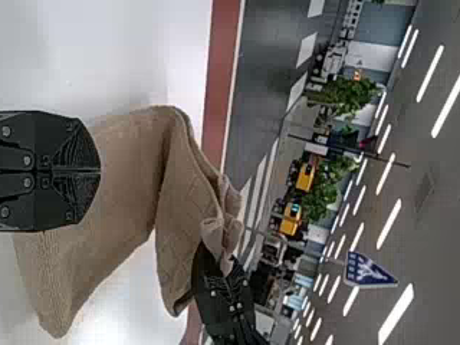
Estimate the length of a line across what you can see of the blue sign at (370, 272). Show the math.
Physical span: about 45.5 cm
Edges: (346, 267), (393, 278)
Span in the image = sqrt((393 - 346)^2 + (278 - 267)^2) = 48 px
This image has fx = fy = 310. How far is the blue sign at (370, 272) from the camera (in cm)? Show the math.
Distance = focal length * physical span / span in the image = 310 * 45.5 / 48 = 293.9 cm
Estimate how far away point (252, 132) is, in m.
4.483
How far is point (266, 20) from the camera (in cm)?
362.3
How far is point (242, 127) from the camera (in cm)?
393.7
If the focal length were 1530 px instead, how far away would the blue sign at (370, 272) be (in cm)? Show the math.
Distance = focal length * physical span / span in the image = 1530 * 45.5 / 48 = 1450.3 cm
